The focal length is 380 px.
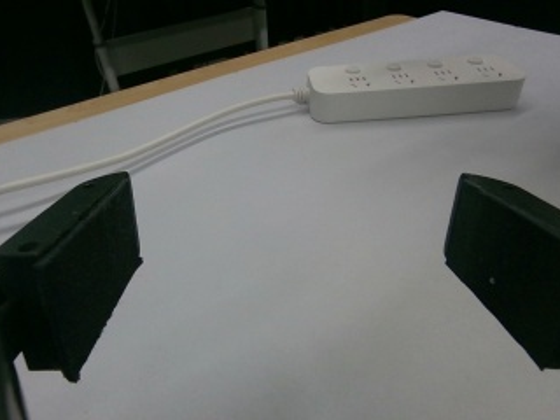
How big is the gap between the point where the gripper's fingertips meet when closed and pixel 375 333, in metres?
0.109

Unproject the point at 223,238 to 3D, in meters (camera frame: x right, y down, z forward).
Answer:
(-0.038, 0.019, 0.253)

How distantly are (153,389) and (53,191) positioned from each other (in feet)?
0.672

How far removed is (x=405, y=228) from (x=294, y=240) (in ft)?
0.242

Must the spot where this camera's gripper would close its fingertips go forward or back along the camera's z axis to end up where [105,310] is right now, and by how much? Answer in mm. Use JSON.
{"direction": "back", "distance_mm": 32}

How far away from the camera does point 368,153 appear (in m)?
0.329

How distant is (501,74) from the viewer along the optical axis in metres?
0.367

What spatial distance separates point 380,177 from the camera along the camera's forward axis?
300 millimetres

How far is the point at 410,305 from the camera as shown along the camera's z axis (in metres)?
0.208

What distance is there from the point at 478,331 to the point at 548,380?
33 mm

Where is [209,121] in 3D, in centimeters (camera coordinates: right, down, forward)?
(-6.8, -8.5, 36.0)

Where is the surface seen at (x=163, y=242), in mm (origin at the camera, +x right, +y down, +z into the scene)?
(-79, 22, 253)

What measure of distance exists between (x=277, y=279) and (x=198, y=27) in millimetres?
1745

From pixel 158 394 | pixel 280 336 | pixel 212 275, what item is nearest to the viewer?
pixel 158 394

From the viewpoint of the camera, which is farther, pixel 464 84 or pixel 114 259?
pixel 464 84

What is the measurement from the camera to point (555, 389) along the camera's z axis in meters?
0.172

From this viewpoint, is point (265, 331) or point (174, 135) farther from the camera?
point (174, 135)

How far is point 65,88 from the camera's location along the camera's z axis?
1.674 meters

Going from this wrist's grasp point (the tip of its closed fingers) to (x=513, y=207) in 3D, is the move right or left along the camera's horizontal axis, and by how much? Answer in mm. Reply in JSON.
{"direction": "right", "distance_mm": 45}

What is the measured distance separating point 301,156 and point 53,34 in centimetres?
172.4

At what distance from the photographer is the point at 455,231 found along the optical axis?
0.103m

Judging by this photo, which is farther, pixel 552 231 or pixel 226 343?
pixel 226 343

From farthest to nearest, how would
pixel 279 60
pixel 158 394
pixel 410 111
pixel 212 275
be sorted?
pixel 279 60 > pixel 410 111 > pixel 212 275 > pixel 158 394

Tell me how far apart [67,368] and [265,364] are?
0.424 ft

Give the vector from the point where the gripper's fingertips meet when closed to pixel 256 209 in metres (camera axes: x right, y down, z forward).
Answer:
(-0.023, -0.007, 0.163)

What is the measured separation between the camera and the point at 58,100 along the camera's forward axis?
1686mm

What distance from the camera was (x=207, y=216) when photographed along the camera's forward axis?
0.271 meters
